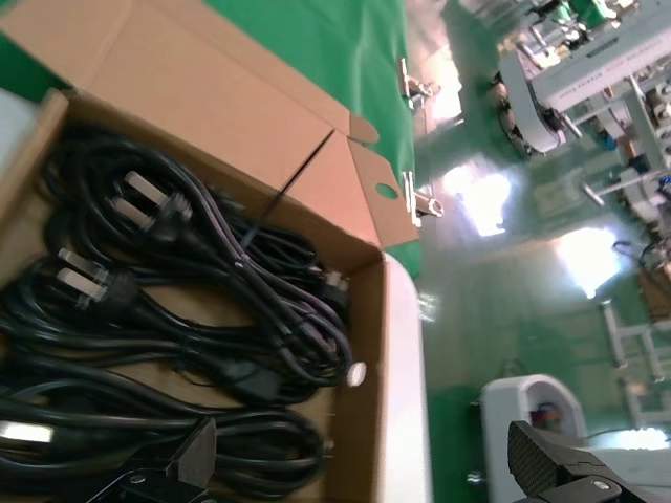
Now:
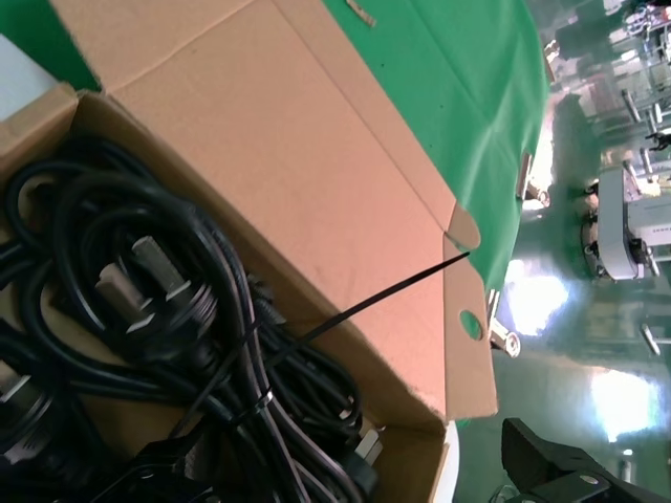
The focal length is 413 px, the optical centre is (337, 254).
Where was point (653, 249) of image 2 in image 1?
[569, 114]
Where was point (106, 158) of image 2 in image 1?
[93, 133]
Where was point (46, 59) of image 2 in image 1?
[17, 90]
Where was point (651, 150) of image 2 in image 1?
[536, 24]
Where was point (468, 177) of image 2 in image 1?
[354, 91]
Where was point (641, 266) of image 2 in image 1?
[560, 132]
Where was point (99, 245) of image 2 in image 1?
[110, 190]
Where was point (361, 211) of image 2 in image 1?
[272, 131]
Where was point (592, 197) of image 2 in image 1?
[500, 86]
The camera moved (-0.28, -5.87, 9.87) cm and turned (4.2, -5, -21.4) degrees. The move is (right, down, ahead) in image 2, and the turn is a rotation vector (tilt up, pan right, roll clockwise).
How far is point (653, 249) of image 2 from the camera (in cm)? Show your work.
Same point in image 1: (569, 114)
Lens distortion: small
With the camera's turn undone = (569, 114) rotated by (-4.2, 5, 21.4) degrees = (646, 243)
Disparity in x = 646 − 653 = -7 px, too small to triangulate
Depth by eye ≈ 308.6 cm
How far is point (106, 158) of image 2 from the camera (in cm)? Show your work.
Same point in image 1: (93, 133)
Lens distortion: small
With the camera's turn undone = (93, 133) rotated by (-4.2, 5, 21.4) degrees = (194, 100)
Disparity in x = 194 − 106 = 88 px
Pixels from centre = 194 − 337 = -143 px
Depth = (focal length × move right − pixels from centre × move ahead) / disparity = (413 × (-0.28) − (-143) × 9.87) / 88 = (-115.64 − (-1411.41)) / 88 = 1295.77 / 88 = 14.7 cm
